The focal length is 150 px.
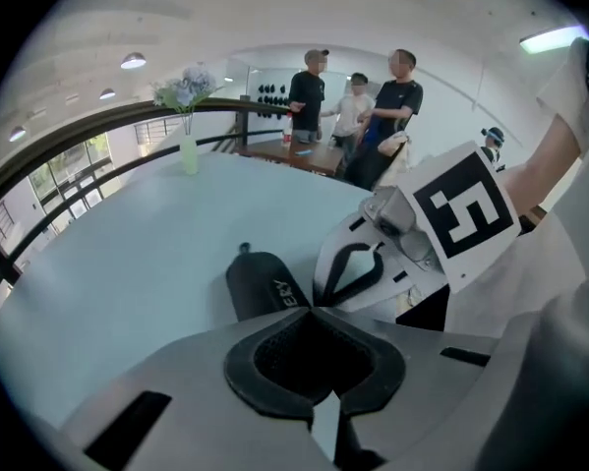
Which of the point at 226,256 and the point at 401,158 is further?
the point at 401,158

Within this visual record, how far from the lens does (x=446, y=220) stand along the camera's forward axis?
0.215 feet

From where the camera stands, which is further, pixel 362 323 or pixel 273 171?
pixel 273 171

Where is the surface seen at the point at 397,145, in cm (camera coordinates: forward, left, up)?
(68.6, -61.2, 55.1)

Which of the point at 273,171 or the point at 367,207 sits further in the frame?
the point at 273,171

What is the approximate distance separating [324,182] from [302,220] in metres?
0.24

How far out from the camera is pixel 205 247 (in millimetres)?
221

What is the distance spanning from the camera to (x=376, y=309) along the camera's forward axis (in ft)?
0.57

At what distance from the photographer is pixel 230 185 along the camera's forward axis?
37.8 cm

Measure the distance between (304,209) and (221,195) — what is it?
0.667ft

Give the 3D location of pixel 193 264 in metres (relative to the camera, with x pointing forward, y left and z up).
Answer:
(0.196, 0.148, -0.043)

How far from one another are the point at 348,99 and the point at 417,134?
181.3 cm

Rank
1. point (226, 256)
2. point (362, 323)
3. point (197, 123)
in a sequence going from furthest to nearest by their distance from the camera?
1. point (197, 123)
2. point (226, 256)
3. point (362, 323)

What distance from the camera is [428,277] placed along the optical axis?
0.10m

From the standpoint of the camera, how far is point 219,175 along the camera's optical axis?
16.53 inches

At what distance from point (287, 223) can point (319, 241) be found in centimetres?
7.1

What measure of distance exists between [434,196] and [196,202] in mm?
397

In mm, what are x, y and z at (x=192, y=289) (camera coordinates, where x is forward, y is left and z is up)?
(170, 134, -70)

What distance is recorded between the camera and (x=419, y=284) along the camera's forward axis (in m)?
0.10

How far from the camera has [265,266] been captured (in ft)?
0.47

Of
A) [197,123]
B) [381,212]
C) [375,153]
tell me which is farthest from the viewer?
[197,123]

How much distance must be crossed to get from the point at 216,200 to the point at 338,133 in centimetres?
192.9

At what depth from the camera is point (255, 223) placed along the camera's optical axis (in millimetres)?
277
